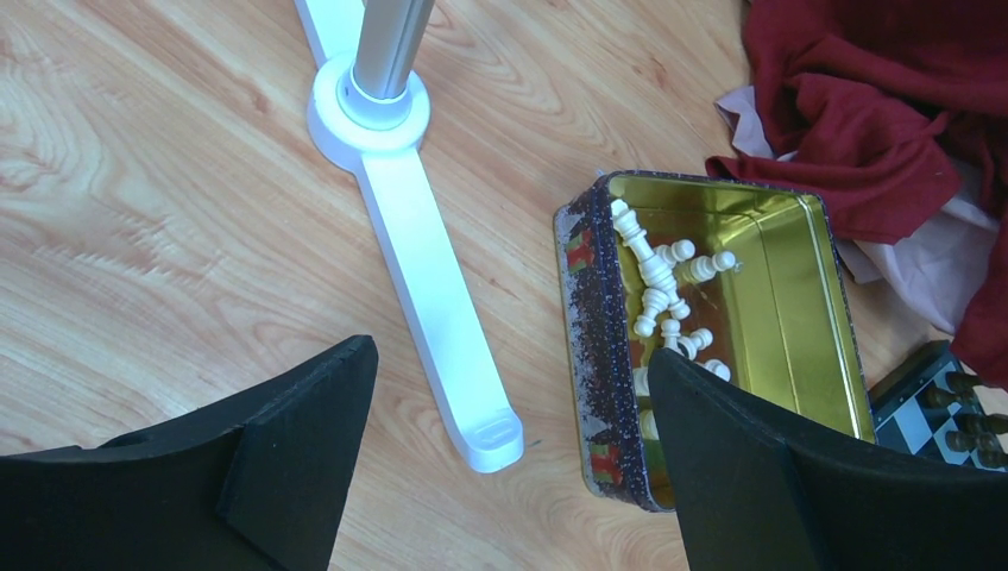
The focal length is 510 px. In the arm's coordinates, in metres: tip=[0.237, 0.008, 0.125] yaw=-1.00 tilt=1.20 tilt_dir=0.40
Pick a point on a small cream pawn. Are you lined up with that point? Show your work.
Small cream pawn: at (656, 300)
Where the gripper would land if lowered vertically: (418, 390)
Offset right in the image ≈ 0.132 m
Offset up in the image ≈ 0.058 m
Image right, in the arm's axes = (cos(yaw), sin(yaw)) = (cos(-1.00), sin(-1.00)) = (0.540, -0.841)
Image up, in the arm's axes = (-sin(yaw), cos(yaw)) = (0.841, 0.540)
Move = offset right * image right + offset up * image up = 0.132 * (0.540, -0.841) + 0.058 * (0.841, 0.540) = (0.120, -0.080) m
New position = tip + move = (0.237, 0.008) + (0.120, -0.080) = (0.357, -0.072) m
Length of the move = sqrt(0.120^2 + (-0.080)^2) = 0.144 m
Lined up (within 0.02 m)? 0.144 >= 0.02, so no
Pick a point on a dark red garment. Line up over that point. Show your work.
Dark red garment: at (880, 74)
Where the gripper would land if lowered vertically: (418, 390)
Offset right in the image ≈ 0.275 m
Offset up in the image ≈ 0.214 m
Image right, in the arm's axes = (cos(yaw), sin(yaw)) = (cos(-1.00), sin(-1.00)) = (0.540, -0.841)
Image up, in the arm's axes = (-sin(yaw), cos(yaw)) = (0.841, 0.540)
Move = offset right * image right + offset up * image up = 0.275 * (0.540, -0.841) + 0.214 * (0.841, 0.540) = (0.328, -0.116) m
New position = tip + move = (0.237, 0.008) + (0.328, -0.116) = (0.565, -0.108) m
Length of the move = sqrt(0.328^2 + (-0.116)^2) = 0.348 m
Lined up already (within 0.02 m)? 0.348 >= 0.02, so no
